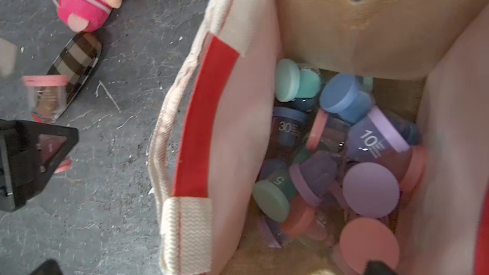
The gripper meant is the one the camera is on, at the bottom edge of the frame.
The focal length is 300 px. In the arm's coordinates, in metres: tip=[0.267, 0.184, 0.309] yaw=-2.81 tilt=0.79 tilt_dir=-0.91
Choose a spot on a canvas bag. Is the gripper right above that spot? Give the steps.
Canvas bag: at (482, 23)
Where the gripper would land: (290, 217)
Offset right in the image ≈ 0.132 m
Offset up in the image ≈ 0.117 m
Image right, in the arm's axes = (cos(yaw), sin(yaw)) = (cos(-2.81), sin(-2.81)) = (-0.946, -0.326)
Image up, in the arm's axes = (-sin(yaw), cos(yaw)) = (0.326, -0.946)
Move = offset right · image right + offset up · image up = 0.132 · (-0.946, -0.326) + 0.117 · (0.326, -0.946) = (-0.087, -0.154) m
Goal = tip + move = (0.267, 0.184) + (-0.087, -0.154) = (0.180, 0.030) m
Distance to move = √((-0.087)² + (-0.154)²) = 0.177 m
Lined up (within 0.02 m)? 0.177 ≥ 0.02, so no
